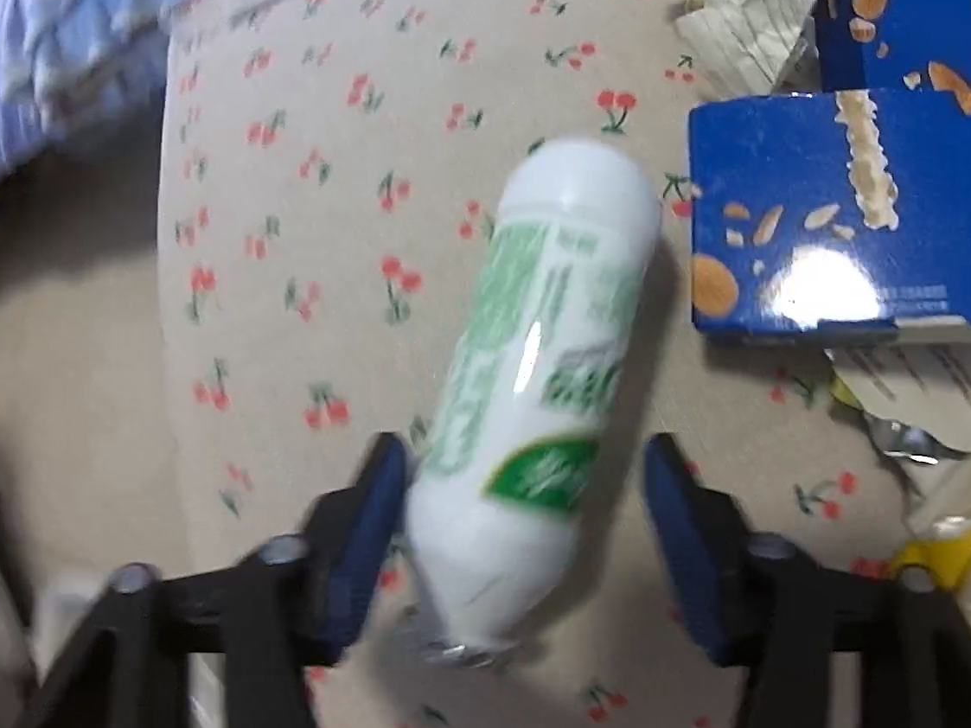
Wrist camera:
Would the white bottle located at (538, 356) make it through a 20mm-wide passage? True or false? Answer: False.
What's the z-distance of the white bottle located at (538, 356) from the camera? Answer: Around 4.1in.
